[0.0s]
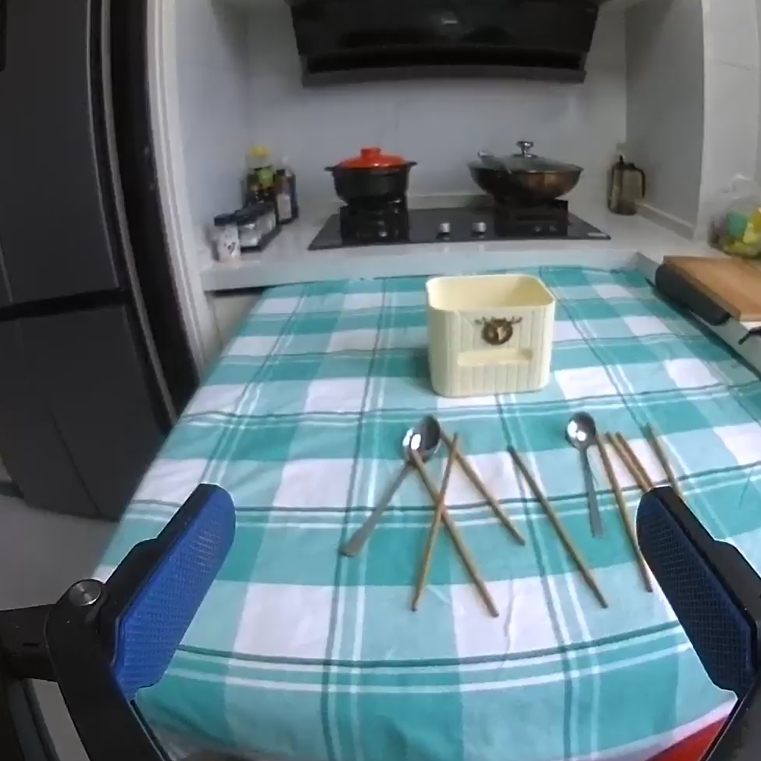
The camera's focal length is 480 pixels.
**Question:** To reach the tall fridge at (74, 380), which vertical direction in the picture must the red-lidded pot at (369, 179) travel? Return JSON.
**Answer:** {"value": "down"}

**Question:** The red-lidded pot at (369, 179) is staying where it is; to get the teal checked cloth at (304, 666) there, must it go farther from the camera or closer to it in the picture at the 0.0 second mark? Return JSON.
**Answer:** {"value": "farther"}

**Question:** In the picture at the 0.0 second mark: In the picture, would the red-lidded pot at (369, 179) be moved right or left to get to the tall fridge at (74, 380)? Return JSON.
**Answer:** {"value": "left"}

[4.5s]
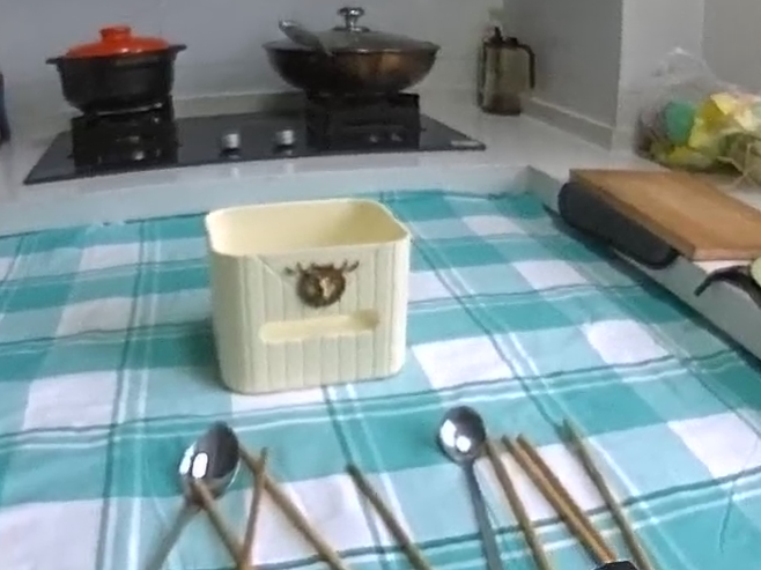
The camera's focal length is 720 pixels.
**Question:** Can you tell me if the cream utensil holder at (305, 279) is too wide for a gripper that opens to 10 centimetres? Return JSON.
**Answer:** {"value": true}

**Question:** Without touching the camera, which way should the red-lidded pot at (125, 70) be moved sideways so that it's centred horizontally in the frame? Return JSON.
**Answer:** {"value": "right"}

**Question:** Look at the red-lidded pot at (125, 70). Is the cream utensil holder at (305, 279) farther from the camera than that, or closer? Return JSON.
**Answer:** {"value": "closer"}

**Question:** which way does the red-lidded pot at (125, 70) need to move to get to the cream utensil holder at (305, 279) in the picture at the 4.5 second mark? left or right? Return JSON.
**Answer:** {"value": "right"}

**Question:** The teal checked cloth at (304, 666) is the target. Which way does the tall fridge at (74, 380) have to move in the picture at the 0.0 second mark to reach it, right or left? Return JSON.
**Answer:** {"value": "right"}

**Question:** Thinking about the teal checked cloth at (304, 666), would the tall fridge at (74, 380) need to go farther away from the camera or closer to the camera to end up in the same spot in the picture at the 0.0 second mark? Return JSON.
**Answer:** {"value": "closer"}

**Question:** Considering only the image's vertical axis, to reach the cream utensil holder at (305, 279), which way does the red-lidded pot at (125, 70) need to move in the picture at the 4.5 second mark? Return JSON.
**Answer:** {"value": "down"}

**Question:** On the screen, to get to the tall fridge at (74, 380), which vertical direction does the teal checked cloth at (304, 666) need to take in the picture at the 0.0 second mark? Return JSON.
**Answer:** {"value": "up"}

